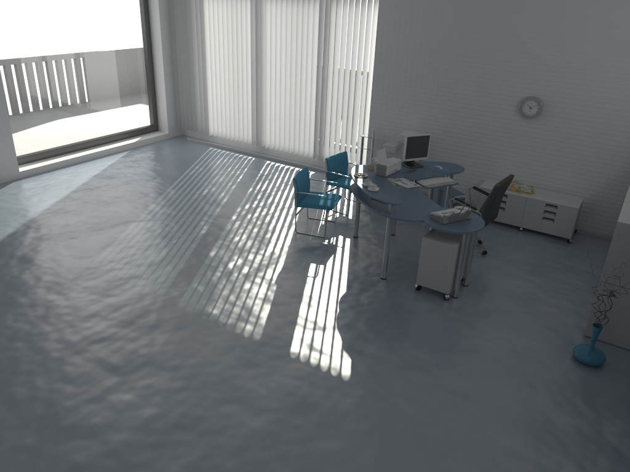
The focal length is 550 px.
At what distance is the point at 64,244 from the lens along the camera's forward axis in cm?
626

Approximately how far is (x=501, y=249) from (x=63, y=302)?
16.1 ft

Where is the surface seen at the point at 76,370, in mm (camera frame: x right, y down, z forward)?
(-1879, 1060, 4301)

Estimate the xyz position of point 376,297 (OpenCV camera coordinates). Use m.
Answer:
(0.62, 0.62, 5.49)

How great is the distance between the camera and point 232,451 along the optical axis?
143 inches

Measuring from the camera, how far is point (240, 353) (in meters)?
4.58

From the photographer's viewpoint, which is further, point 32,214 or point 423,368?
point 32,214

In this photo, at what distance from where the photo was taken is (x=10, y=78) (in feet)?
26.3

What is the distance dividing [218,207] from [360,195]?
238 cm

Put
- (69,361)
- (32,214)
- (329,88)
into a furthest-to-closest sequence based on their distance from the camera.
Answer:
(329,88) > (32,214) > (69,361)

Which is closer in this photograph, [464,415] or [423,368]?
[464,415]

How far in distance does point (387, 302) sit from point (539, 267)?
2.03 m

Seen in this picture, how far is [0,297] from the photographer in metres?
5.21

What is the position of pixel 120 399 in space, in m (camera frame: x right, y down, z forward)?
(-1.43, 1.21, 4.02)

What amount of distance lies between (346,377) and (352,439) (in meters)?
0.65

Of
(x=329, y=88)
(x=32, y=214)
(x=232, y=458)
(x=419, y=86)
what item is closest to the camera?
(x=232, y=458)

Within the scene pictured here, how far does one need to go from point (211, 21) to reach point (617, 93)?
6399 mm

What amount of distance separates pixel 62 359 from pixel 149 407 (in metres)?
0.99

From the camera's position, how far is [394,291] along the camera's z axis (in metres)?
5.61

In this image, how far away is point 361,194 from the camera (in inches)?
235

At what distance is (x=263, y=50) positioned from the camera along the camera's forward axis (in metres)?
8.99

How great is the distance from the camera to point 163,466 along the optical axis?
3.49m

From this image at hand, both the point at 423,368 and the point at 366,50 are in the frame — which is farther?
the point at 366,50
